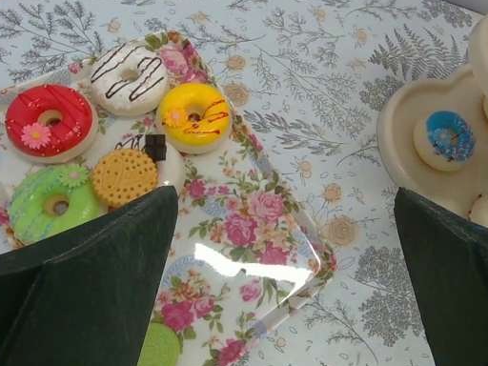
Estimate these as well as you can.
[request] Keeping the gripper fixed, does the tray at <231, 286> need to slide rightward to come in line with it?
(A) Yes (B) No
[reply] A
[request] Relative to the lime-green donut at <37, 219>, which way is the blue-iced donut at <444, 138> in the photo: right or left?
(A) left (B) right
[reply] B
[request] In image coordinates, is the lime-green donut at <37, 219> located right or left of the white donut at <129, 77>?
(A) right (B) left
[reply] B
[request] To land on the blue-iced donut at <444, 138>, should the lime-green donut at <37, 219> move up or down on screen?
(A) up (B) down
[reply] A
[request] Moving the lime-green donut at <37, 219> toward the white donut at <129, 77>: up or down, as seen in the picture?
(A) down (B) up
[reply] B
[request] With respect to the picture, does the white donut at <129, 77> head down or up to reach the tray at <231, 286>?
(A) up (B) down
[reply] B
